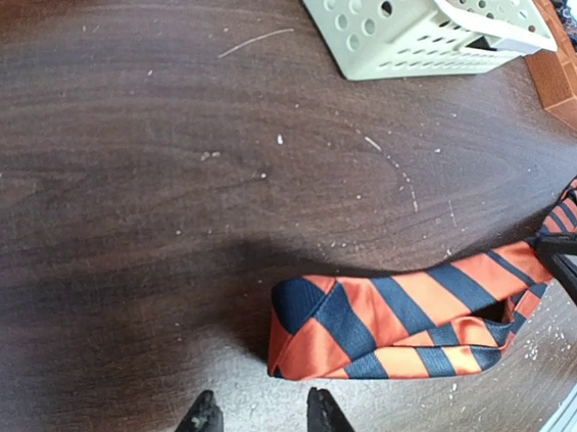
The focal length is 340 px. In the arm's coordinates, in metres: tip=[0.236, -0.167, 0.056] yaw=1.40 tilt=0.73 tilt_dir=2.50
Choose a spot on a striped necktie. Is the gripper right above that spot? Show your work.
Striped necktie: pixel (447, 320)
Where the gripper would land: (222, 372)
Gap right in the image ≈ 0.130 m
Gap up in the image ≈ 0.015 m
Image right, in the arm's axes = (cos(yaw), sin(yaw)) = (cos(1.40), sin(1.40)) = (0.170, 0.985)
Image up, in the arm's axes = (-sin(yaw), cos(yaw)) = (-0.985, 0.170)
Move = gap right × image right + gap up × image up = 0.130 × (0.170, 0.985) + 0.015 × (-0.985, 0.170) = (0.007, 0.131) m
Target = tip + move = (0.236, -0.167) + (0.007, 0.131) = (0.243, -0.036) m
Distance to move = √(0.007² + 0.131²) = 0.131 m
Lined up (within 0.02 m)? 0.131 ≥ 0.02, so no
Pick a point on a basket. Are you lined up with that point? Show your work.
Basket: pixel (386, 25)
Where the gripper would land: (222, 372)
Gap right in the image ≈ 0.062 m
Gap up in the image ≈ 0.158 m
Image right, in the arm's axes = (cos(yaw), sin(yaw)) = (cos(1.40), sin(1.40)) = (0.170, 0.985)
Image up, in the arm's axes = (-sin(yaw), cos(yaw)) = (-0.985, 0.170)
Move = gap right × image right + gap up × image up = 0.062 × (0.170, 0.985) + 0.158 × (-0.985, 0.170) = (-0.145, 0.088) m
Target = tip + move = (0.236, -0.167) + (-0.145, 0.088) = (0.091, -0.079) m
Distance to move = √((-0.145)² + 0.088²) = 0.170 m
Lined up (within 0.02 m)? 0.170 ≥ 0.02, so no
